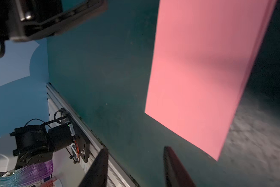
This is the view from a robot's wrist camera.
[request] How far should you strafe to line up with the sheet at 202,55?
[reply] Probably 73 millimeters right.
[request] Moving forward 160 millimeters along where it's aimed, does the hand stay short of the sheet at 202,55? (Y/N)
[reply] N.
